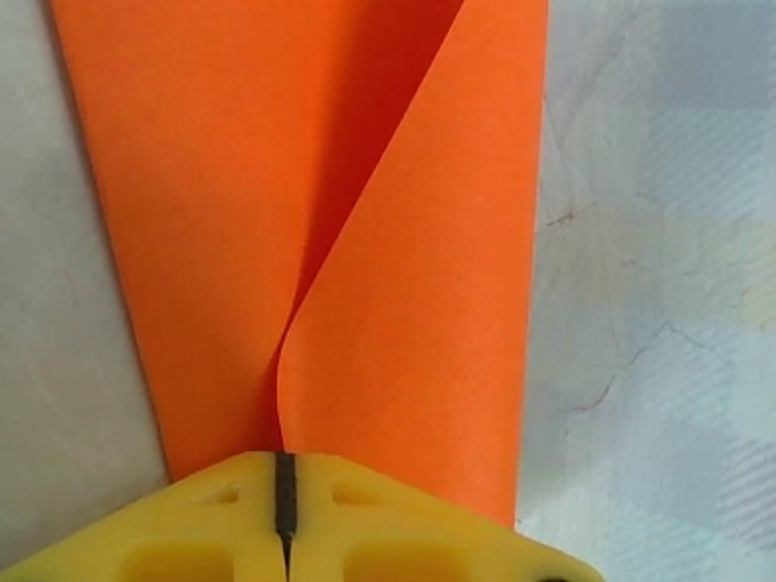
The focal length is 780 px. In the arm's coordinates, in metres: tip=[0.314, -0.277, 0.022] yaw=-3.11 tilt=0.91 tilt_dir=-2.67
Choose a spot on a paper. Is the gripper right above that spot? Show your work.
Paper: pixel (236, 123)
Going straight down, the gripper lands at: (257, 486)
Error right in the image ≈ -0.009 m
Error up in the image ≈ 0.044 m
Image right, in the arm's axes = (cos(yaw), sin(yaw)) = (cos(-3.11), sin(-3.11)) = (-1.000, -0.032)
Image up, in the arm's axes = (-sin(yaw), cos(yaw)) = (0.032, -1.000)
Move = error right × image right + error up × image up = -0.009 × (-1.000, -0.032) + 0.044 × (0.032, -1.000) = (0.010, -0.044) m
Target = tip + move = (0.314, -0.277) + (0.010, -0.044) = (0.324, -0.321) m
Distance to move = √(0.010² + (-0.044)²) = 0.045 m
Lined up (within 0.02 m)? 0.045 ≥ 0.02, so no
